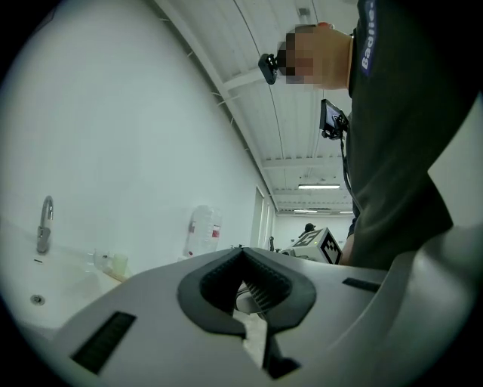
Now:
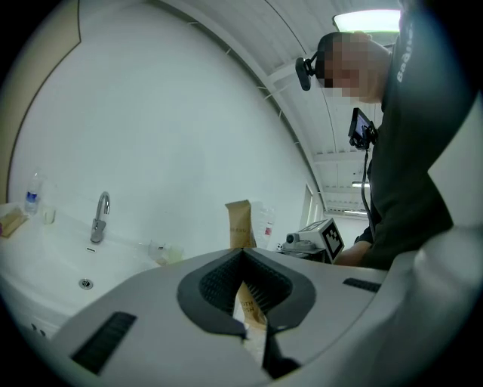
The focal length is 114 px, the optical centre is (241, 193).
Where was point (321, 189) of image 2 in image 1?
[271, 191]
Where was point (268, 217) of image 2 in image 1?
[214, 220]
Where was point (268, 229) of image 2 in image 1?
[215, 231]
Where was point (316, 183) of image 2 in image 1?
[266, 186]
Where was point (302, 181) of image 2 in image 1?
[252, 185]
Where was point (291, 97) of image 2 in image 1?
[243, 105]
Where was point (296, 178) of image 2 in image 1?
[246, 181]
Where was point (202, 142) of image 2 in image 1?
[146, 145]
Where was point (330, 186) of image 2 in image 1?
[279, 188]
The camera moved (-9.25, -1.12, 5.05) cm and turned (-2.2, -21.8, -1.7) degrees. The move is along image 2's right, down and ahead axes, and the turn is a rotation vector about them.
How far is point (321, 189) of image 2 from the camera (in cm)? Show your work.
Match in image 1: (271, 191)
Lens distortion: too large to triangulate
Depth: about 324.8 cm
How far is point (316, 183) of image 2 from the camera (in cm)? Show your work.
Match in image 1: (266, 186)
Lens distortion: too large to triangulate
Depth: about 316.9 cm
